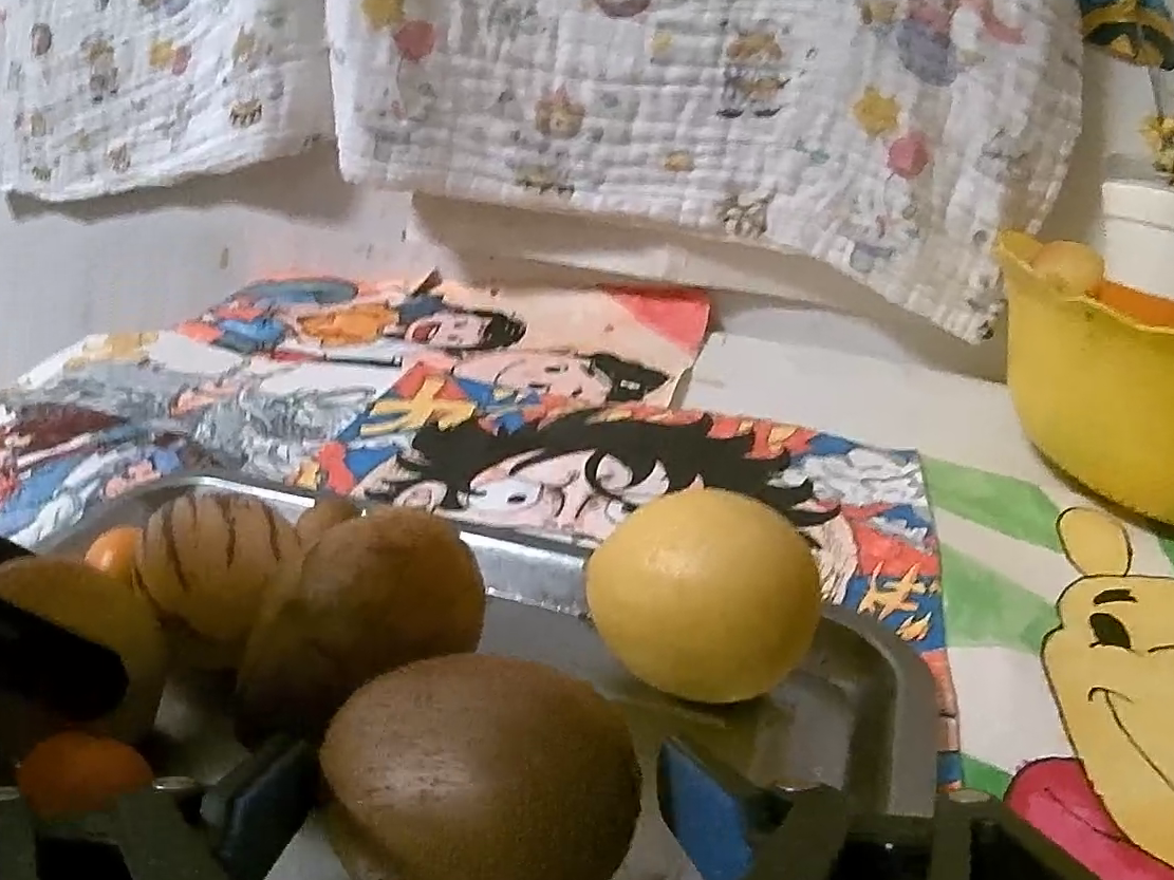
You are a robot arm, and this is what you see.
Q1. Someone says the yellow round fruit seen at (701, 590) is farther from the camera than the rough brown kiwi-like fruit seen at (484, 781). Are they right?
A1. yes

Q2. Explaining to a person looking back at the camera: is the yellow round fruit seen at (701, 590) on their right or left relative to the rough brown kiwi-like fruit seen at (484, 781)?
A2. left

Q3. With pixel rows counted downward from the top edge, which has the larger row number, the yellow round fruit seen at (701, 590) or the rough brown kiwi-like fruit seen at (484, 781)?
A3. the rough brown kiwi-like fruit

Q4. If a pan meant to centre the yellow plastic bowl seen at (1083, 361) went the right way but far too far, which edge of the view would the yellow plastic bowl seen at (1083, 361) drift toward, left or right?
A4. left

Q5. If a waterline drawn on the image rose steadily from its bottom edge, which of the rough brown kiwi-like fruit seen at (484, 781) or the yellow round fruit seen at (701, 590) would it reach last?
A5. the yellow round fruit

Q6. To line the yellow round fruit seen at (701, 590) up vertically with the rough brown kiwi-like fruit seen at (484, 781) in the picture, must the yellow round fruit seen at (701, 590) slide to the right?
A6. no

